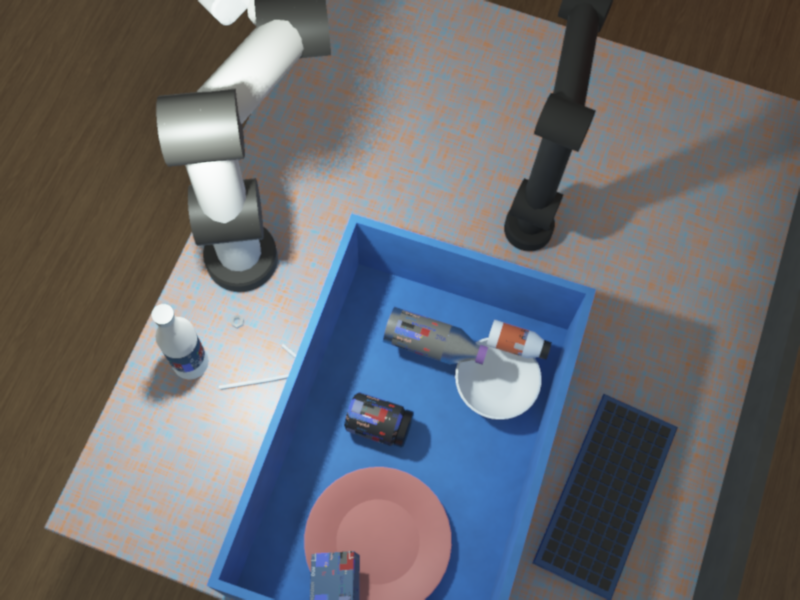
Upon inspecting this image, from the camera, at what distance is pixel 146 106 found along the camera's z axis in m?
2.700

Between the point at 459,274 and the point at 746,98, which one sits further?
the point at 746,98

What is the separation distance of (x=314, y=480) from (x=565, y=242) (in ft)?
1.968

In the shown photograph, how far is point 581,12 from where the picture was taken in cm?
155.6

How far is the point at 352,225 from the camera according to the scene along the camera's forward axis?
5.184 ft

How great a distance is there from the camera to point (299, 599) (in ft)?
5.038

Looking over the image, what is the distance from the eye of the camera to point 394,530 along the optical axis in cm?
157.2

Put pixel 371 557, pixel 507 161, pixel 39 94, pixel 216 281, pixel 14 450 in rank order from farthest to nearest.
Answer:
pixel 39 94 > pixel 14 450 > pixel 507 161 > pixel 216 281 > pixel 371 557

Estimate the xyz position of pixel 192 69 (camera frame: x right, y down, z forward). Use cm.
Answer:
(-56.7, -63.0, 274.4)

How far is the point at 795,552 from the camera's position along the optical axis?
230.5 cm

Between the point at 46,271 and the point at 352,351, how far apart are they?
1179 millimetres

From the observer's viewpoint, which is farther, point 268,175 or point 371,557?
point 268,175

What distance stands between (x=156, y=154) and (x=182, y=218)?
0.669ft

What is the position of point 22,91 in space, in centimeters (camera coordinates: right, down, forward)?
(-102.0, -56.3, 271.0)

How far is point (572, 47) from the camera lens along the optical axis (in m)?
1.523

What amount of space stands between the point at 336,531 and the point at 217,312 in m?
0.423

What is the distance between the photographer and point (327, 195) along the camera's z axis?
1.788 m

